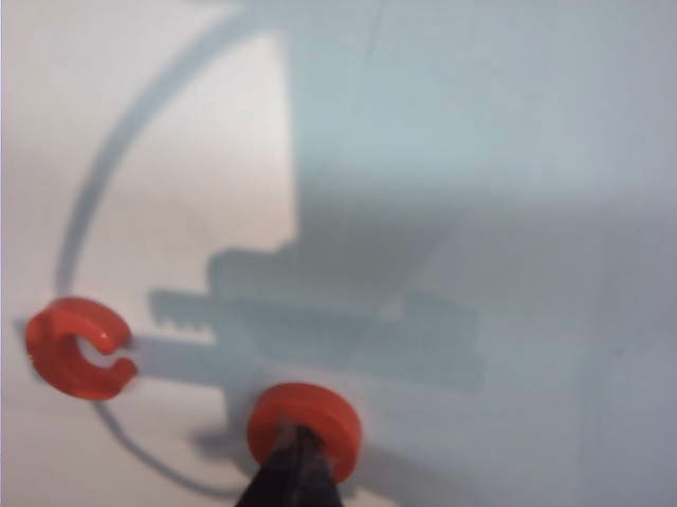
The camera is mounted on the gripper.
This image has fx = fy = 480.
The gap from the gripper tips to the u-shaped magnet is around 5.2 cm.
